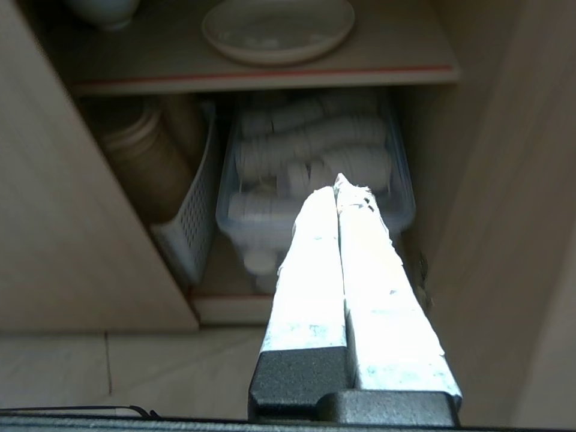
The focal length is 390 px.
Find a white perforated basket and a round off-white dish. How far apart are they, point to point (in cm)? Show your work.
White perforated basket: pixel (184, 236), depth ≈ 66.0 cm
Round off-white dish: pixel (264, 32), depth ≈ 53.3 cm
Difference in the image plane ≈ 32.4 cm
Depth difference = 66.0 - 53.3 = 12.7 cm
Straight-line distance = √(difference in the image plane² + depth difference²) = √(32.4² + 12.7²) = 34.8 cm
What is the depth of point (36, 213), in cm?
47.5
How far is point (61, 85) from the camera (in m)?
0.35
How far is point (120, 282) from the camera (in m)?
0.60
